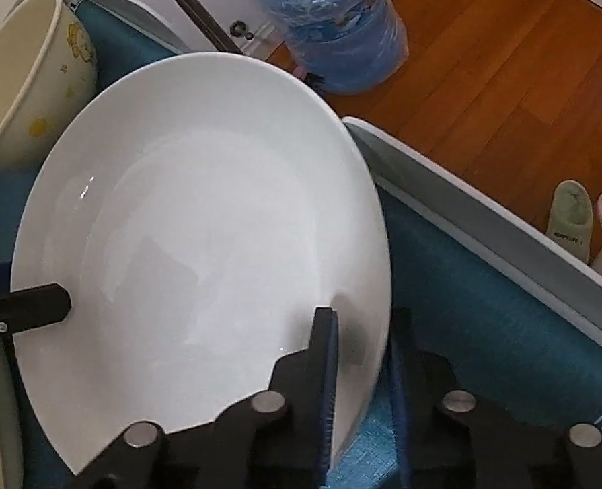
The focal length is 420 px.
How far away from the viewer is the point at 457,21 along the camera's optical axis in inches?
36.53

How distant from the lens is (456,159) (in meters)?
0.897

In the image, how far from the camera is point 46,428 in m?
0.140

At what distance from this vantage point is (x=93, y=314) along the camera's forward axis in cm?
17.9

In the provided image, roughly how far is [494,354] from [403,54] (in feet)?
3.281

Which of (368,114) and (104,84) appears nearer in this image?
(104,84)

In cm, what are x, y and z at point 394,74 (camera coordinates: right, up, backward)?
(23.3, 43.5, -97.9)

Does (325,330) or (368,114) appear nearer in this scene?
(325,330)

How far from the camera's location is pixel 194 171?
17.2cm

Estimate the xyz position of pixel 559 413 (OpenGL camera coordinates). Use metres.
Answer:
(0.082, -0.057, -0.107)

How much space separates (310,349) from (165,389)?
0.093 metres

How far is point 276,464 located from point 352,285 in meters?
0.070

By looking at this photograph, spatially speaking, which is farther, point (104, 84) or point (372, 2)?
point (372, 2)

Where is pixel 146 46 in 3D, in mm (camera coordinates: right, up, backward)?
(-90, 107, -201)

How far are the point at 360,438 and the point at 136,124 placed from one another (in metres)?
0.158

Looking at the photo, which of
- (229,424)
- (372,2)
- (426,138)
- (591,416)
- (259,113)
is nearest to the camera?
(229,424)

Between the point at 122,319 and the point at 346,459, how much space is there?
0.114 m

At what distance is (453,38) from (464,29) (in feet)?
0.143

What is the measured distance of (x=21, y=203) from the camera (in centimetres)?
22.4

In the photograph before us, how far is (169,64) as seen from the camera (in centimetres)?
15.3

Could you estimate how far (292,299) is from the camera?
15.0cm

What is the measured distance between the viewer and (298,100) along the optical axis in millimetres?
134

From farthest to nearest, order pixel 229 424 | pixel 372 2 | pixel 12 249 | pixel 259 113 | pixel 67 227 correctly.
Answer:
pixel 372 2 → pixel 12 249 → pixel 67 227 → pixel 259 113 → pixel 229 424
